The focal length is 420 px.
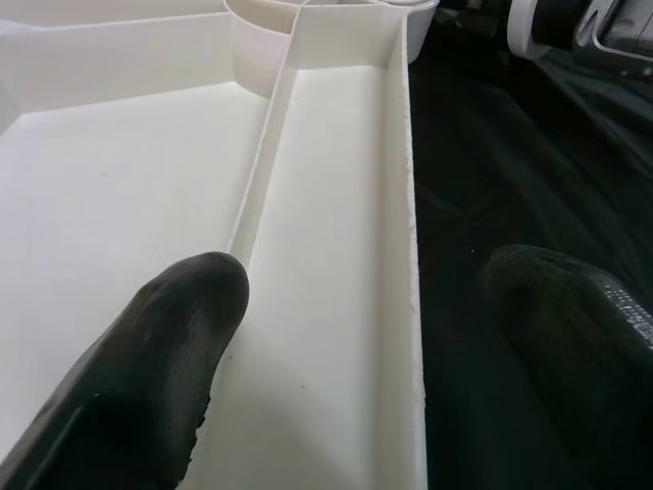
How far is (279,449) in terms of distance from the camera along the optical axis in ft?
0.354

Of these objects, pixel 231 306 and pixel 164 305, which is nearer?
pixel 164 305

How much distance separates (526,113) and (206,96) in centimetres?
19.1

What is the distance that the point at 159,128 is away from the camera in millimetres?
185

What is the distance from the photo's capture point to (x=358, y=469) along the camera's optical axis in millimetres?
108

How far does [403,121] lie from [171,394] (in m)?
0.134

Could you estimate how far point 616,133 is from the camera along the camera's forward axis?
26.0cm

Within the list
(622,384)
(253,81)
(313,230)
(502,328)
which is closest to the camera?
(622,384)

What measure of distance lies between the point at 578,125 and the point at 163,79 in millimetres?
242

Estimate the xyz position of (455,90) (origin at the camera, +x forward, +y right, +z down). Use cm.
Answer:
(26.2, 7.8, -9.7)

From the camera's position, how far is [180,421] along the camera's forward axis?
6.7 centimetres

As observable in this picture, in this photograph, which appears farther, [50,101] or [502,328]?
[50,101]

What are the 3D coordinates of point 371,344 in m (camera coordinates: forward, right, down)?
(0.130, 0.012, 0.031)

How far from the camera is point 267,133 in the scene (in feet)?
0.578

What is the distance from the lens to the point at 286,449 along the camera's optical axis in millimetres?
108

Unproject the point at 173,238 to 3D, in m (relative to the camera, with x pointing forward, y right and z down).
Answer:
(0.148, -0.056, -0.002)

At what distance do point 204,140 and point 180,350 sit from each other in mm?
135

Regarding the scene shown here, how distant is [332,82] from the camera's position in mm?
219

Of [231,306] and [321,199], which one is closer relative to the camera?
[231,306]

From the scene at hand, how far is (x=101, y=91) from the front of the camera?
189 mm

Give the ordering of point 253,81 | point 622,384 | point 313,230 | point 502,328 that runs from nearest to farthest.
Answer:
1. point 622,384
2. point 502,328
3. point 313,230
4. point 253,81

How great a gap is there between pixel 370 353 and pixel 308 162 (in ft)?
0.293

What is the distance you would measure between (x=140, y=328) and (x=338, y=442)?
0.070 m
